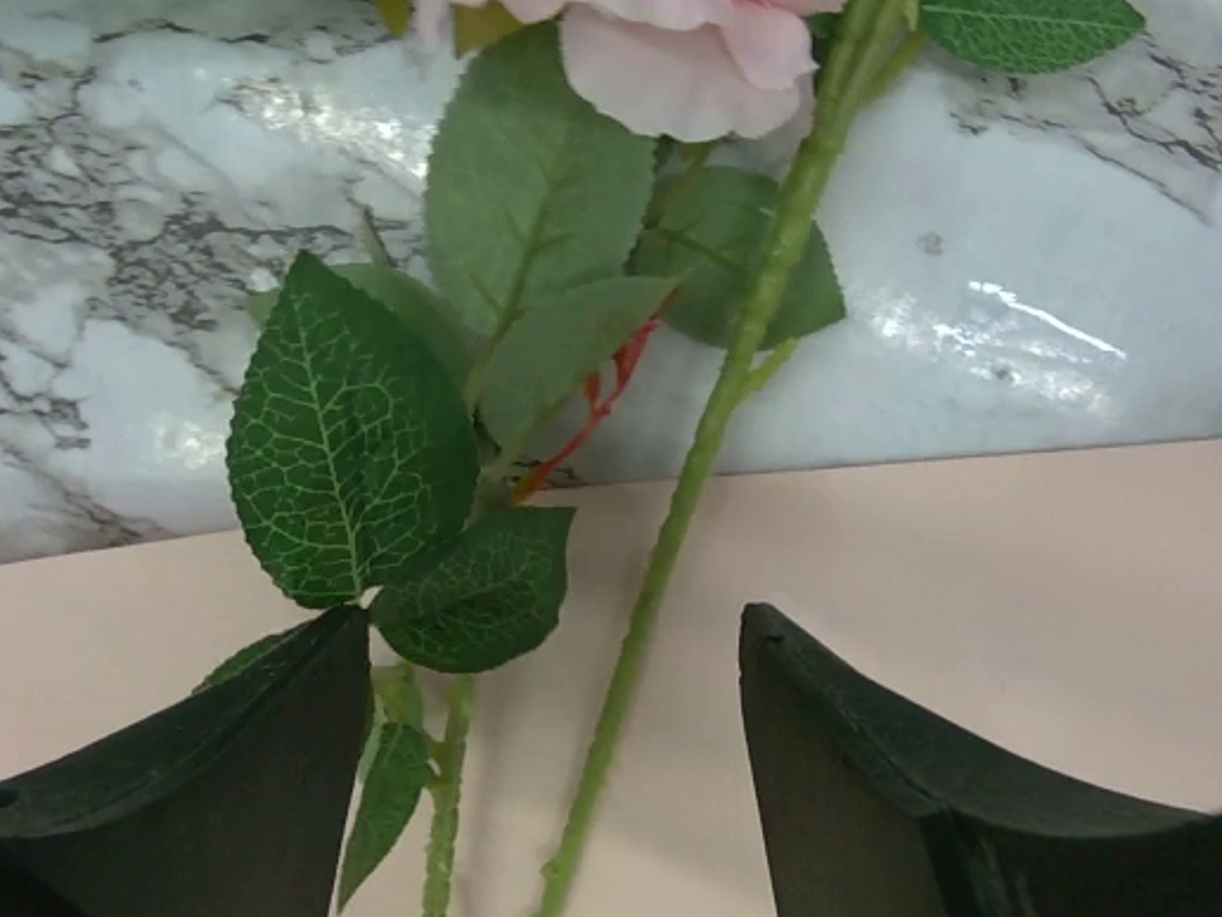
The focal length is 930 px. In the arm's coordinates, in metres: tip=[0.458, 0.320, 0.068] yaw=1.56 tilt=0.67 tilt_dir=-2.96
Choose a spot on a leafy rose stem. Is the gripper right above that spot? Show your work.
Leafy rose stem: pixel (875, 22)
Going straight down, the gripper lands at: (564, 599)
Offset right in the picture ≈ 0.050 m
Offset up in the picture ≈ 0.095 m
Picture right, in the arm's axes = (cos(yaw), sin(yaw)) = (cos(1.56), sin(1.56)) = (0.011, 1.000)
Picture up, in the arm's axes = (-sin(yaw), cos(yaw)) = (-1.000, 0.011)
Move = offset right × picture right + offset up × picture up = 0.050 × (0.011, 1.000) + 0.095 × (-1.000, 0.011) = (-0.094, 0.051) m
New position = tip + move = (0.458, 0.320) + (-0.094, 0.051) = (0.364, 0.371) m
Distance to move = √((-0.094)² + 0.051²) = 0.107 m
Lined up (within 0.02 m)? 0.107 ≥ 0.02, so no
